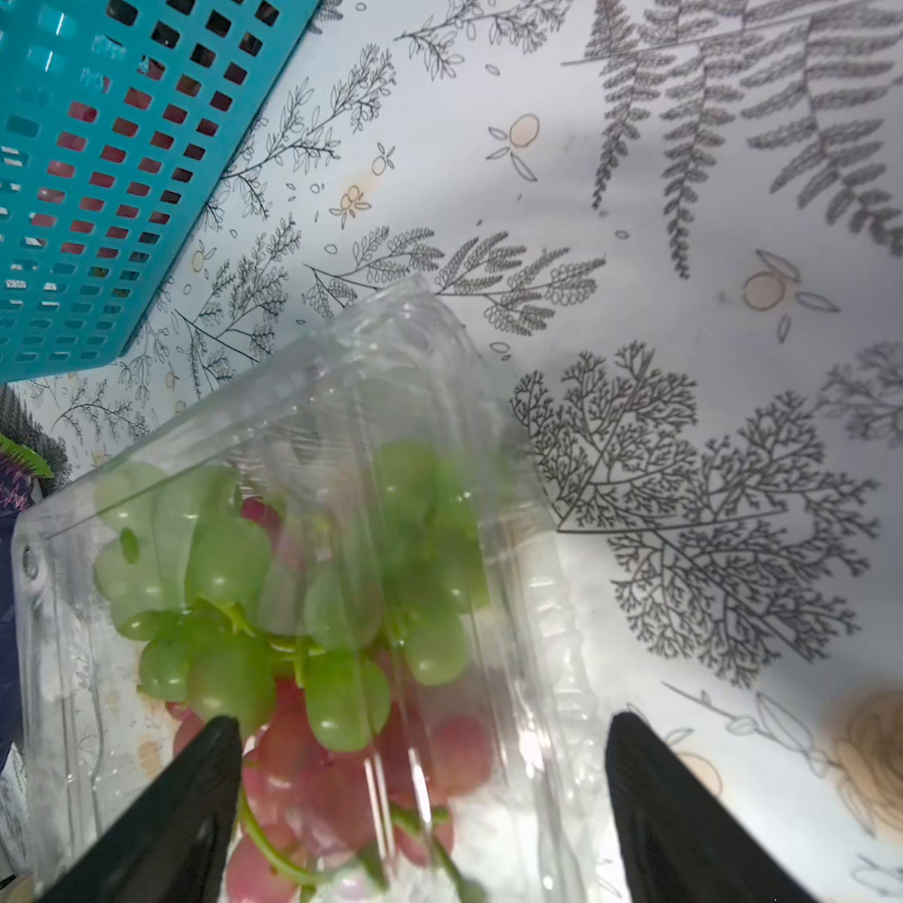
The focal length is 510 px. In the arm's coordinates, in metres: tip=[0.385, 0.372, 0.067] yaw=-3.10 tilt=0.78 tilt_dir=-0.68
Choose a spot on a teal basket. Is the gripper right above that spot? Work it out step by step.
Teal basket: at (16, 139)
Spot straight below the gripper: (530, 662)
Offset right in the picture ≈ -0.135 m
Offset up in the picture ≈ 0.142 m
Picture right, in the arm's axes = (cos(yaw), sin(yaw)) = (cos(-3.10), sin(-3.10)) = (-0.999, -0.042)
Picture up, in the arm's axes = (-sin(yaw), cos(yaw)) = (0.042, -0.999)
Move = offset right * picture right + offset up * picture up = -0.135 * (-0.999, -0.042) + 0.142 * (0.042, -0.999) = (0.141, -0.136) m
Goal = tip + move = (0.385, 0.372) + (0.141, -0.136) = (0.526, 0.236) m
Distance to move = sqrt(0.141^2 + (-0.136)^2) = 0.196 m
Lined up (within 0.02 m)? 0.196 >= 0.02, so no
